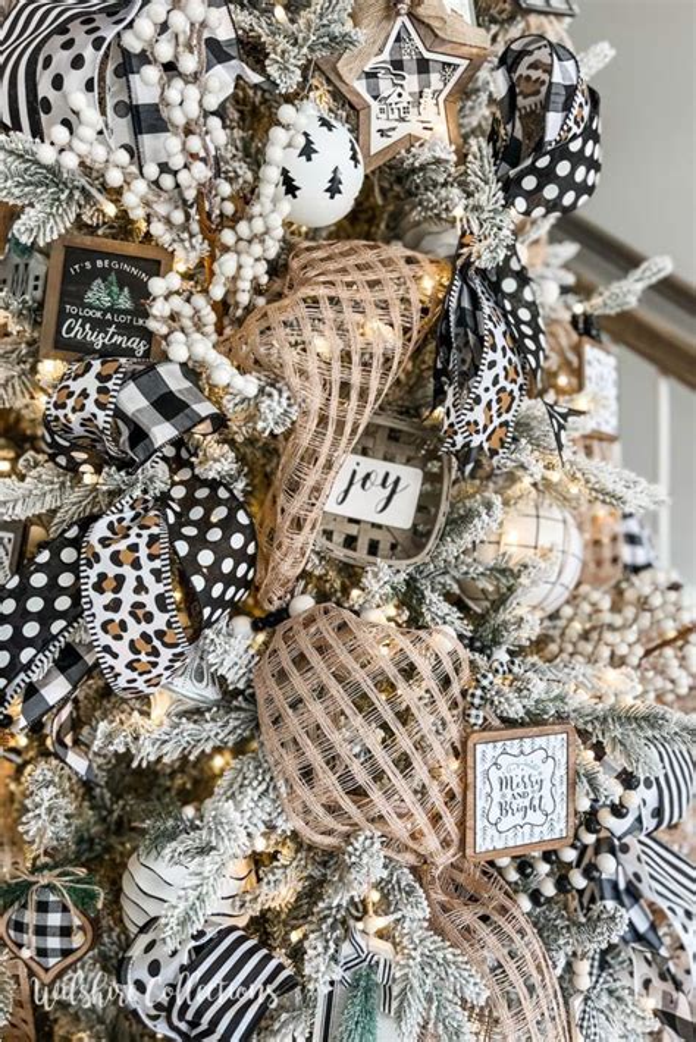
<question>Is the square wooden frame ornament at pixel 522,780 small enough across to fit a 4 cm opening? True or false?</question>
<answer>False.</answer>
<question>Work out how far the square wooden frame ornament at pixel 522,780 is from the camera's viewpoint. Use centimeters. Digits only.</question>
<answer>122</answer>
